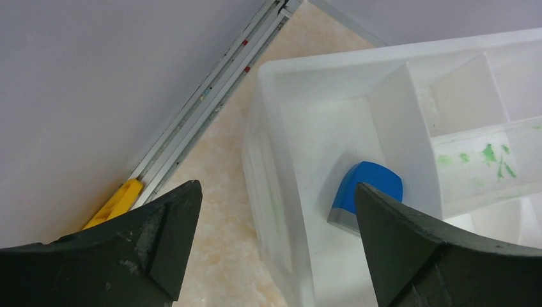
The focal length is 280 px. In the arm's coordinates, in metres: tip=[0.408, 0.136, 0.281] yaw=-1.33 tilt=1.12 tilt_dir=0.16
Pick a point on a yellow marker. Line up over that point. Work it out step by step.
Yellow marker: at (117, 206)
Where the gripper would land: (275, 189)
Error right in the picture ≈ -0.171 m
Error up in the picture ≈ 0.002 m
Picture right, in the arm's axes = (cos(yaw), sin(yaw)) = (cos(-1.33), sin(-1.33)) = (0.238, -0.971)
Picture up, in the arm's axes = (-sin(yaw), cos(yaw)) = (0.971, 0.238)
Move = error right × picture right + error up × picture up = -0.171 × (0.238, -0.971) + 0.002 × (0.971, 0.238) = (-0.039, 0.167) m
Goal = tip + move = (0.408, 0.136) + (-0.039, 0.167) = (0.369, 0.303) m
Distance to move = √((-0.039)² + 0.167²) = 0.171 m
Already lined up (within 0.02 m)? 0.171 ≥ 0.02, so no
